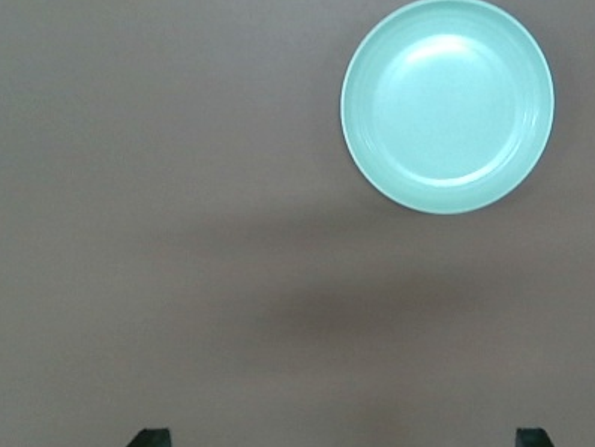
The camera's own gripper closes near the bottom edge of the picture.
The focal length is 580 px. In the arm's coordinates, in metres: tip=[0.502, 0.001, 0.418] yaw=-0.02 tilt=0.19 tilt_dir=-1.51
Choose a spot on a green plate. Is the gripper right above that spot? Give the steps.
Green plate: at (448, 87)
Where the gripper would land: (364, 170)
Offset right in the image ≈ 0.083 m
Offset up in the image ≈ 0.074 m
Image right, in the arm's axes = (cos(yaw), sin(yaw)) = (cos(-0.02), sin(-0.02)) = (1.000, -0.020)
Image up, in the arm's axes = (-sin(yaw), cos(yaw)) = (0.020, 1.000)
Move = offset right * image right + offset up * image up = 0.083 * (1.000, -0.020) + 0.074 * (0.020, 1.000) = (0.084, 0.072) m
New position = tip + move = (0.502, 0.001) + (0.084, 0.072) = (0.586, 0.073) m
Distance to move = sqrt(0.084^2 + 0.072^2) = 0.111 m
Lined up (within 0.02 m)? 0.111 >= 0.02, so no
